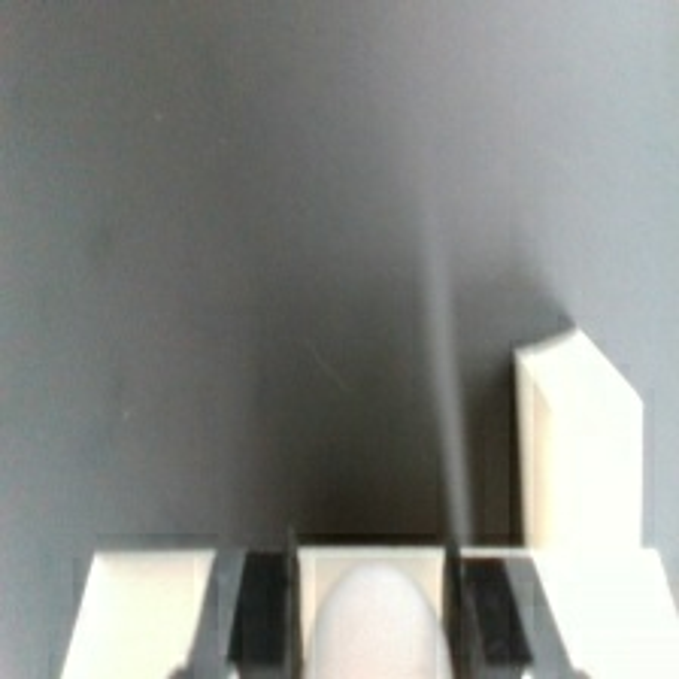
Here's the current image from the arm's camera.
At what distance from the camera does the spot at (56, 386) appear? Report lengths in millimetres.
The depth is 151 mm.
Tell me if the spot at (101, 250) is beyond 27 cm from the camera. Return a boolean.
False
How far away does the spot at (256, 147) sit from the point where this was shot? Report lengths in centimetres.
Maybe 13.9 cm.
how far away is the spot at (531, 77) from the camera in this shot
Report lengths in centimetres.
About 13.8 cm.
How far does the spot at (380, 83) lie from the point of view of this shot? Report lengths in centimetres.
About 13.7 cm.
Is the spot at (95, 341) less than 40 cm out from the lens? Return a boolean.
True
